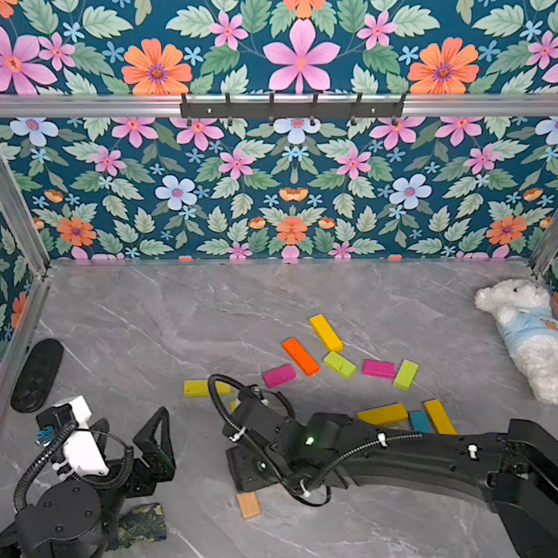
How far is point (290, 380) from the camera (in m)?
1.028
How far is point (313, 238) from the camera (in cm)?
121.7
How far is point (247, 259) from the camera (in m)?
1.264
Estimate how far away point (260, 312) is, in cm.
113.7
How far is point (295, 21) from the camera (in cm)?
85.1
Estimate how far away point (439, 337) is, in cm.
109.8
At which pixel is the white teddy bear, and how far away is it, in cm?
(529, 322), 99.2 cm
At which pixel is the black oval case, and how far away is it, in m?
(39, 371), 1.008 m
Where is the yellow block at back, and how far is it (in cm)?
(324, 330), 109.3 cm
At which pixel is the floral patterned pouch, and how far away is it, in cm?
(151, 523), 83.4 cm
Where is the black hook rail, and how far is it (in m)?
(359, 109), 0.933 m
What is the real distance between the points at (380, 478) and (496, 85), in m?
0.757
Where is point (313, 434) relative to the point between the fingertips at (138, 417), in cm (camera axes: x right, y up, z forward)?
22.1, -0.9, -5.6
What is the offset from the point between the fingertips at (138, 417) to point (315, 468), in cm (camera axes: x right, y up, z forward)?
22.1, -4.1, -8.4
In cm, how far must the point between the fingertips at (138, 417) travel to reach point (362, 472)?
29.4
